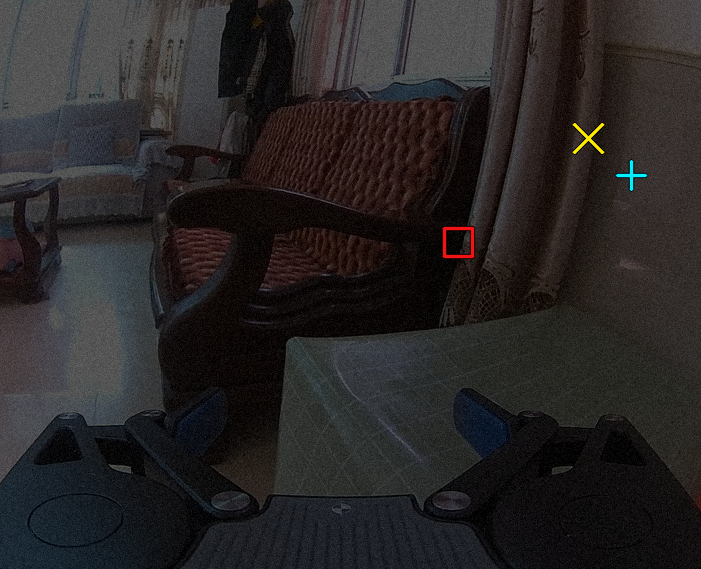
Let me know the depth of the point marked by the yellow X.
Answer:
From the lens, the point marked by the yellow X is about 533mm away.
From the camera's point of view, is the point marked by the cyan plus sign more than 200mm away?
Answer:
Yes.
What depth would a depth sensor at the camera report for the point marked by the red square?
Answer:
In this image, the depth of the point marked by the red square is roughly 730mm.
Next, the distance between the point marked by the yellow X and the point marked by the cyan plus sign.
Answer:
The point marked by the yellow X and the point marked by the cyan plus sign are 104mm apart.
